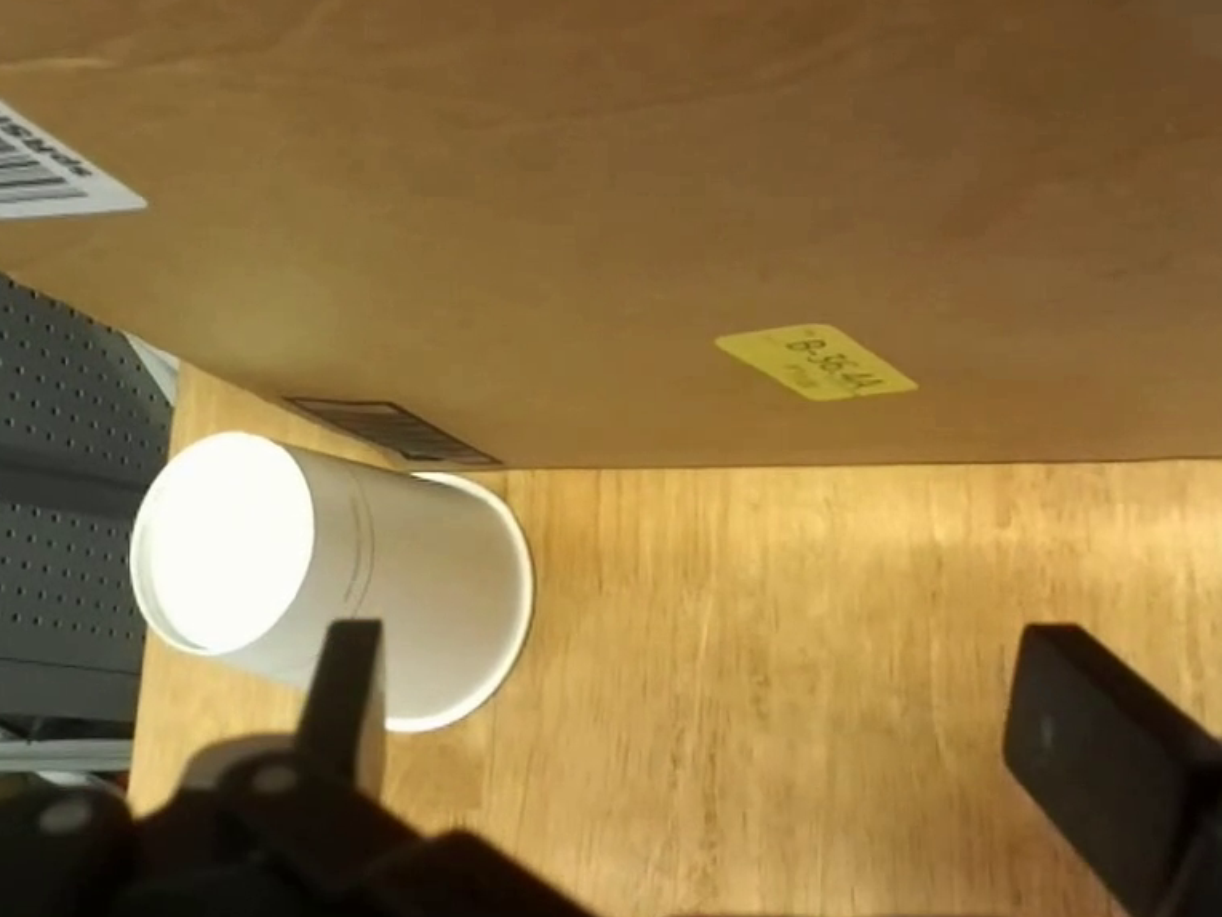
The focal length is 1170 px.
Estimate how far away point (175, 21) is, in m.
0.147
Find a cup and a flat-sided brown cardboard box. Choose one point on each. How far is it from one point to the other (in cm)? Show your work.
Cup: at (287, 541), depth ≈ 29.6 cm
Flat-sided brown cardboard box: at (520, 149), depth ≈ 16.8 cm
Difference in the image plane ≈ 8.2 cm
Depth difference = 29.6 − 16.8 = 12.8 cm
Total distance = √(difference in the image plane² + depth difference²) = √(8.2² + 12.8²) = 15.2 cm
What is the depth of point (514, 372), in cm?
27.7
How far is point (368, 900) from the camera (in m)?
0.091
